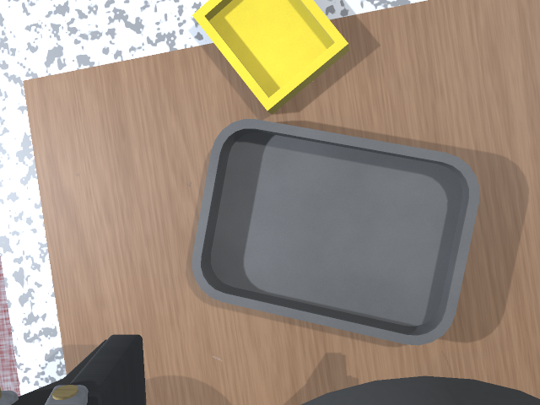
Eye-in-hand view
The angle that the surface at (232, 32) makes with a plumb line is 90°.
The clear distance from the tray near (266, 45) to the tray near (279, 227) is 6 mm.
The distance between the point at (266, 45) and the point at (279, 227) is 105 mm.
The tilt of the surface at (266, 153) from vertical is 90°.
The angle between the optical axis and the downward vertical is 12°.
